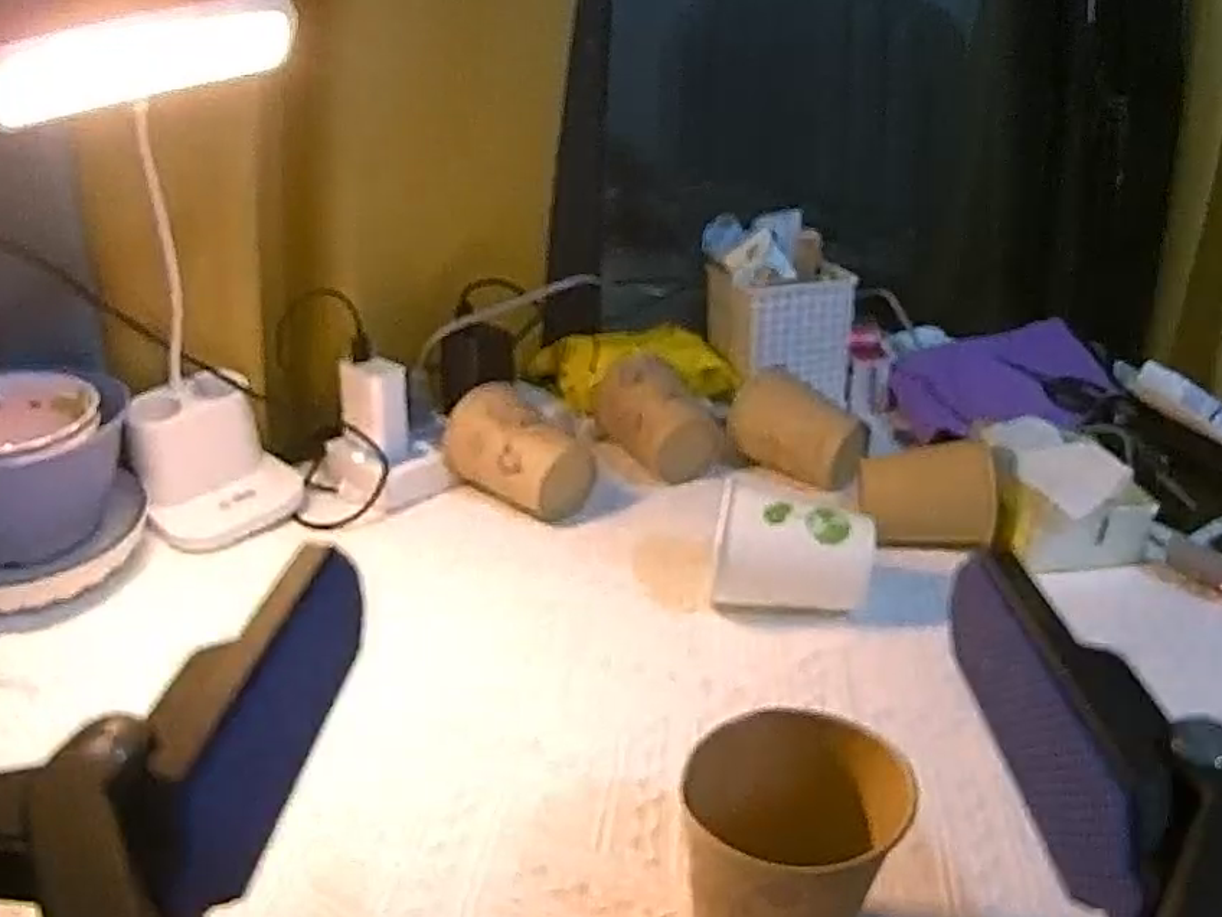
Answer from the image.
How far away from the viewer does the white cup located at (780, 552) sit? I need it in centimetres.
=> 43.7
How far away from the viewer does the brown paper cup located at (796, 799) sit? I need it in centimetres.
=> 27.0
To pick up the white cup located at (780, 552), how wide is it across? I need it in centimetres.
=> 5.8
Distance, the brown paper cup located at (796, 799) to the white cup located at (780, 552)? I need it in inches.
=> 6.9
